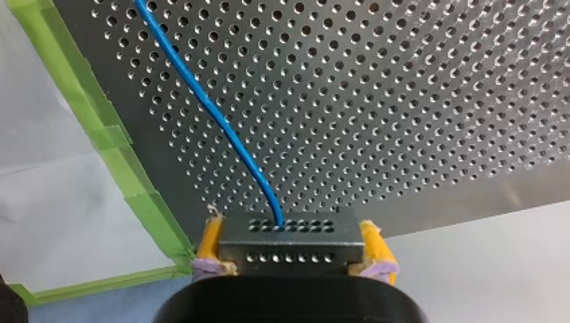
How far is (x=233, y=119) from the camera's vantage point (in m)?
0.414

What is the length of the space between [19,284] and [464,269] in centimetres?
63.9

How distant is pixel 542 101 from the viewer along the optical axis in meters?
0.395

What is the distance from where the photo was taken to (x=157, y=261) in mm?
555

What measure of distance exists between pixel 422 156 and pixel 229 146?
0.208 m

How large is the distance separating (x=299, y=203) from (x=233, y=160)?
9.6 centimetres

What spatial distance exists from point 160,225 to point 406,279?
34.1cm

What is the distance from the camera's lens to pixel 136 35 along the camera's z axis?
14.41 inches

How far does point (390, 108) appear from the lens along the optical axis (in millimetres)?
407

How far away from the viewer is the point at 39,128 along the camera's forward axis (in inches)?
17.06

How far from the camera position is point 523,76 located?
38.2cm

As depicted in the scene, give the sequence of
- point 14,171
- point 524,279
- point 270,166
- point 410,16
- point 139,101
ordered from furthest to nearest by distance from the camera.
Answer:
point 524,279 → point 14,171 → point 270,166 → point 139,101 → point 410,16

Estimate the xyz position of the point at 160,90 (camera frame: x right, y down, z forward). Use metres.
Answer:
(-0.124, -0.080, 0.398)

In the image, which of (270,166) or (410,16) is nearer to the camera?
(410,16)

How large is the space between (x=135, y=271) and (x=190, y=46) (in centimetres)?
34.6

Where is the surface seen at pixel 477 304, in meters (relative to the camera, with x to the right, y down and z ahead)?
(0.281, 0.193, 0.597)

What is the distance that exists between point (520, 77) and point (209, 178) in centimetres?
33.2

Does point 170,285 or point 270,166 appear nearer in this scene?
point 270,166

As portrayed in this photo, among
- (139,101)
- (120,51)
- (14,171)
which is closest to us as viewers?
(120,51)

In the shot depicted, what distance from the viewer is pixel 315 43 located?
365 mm

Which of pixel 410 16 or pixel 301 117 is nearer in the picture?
pixel 410 16

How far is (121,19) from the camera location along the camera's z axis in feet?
1.172

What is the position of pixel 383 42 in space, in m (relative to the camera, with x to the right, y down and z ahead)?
(0.087, -0.117, 0.363)
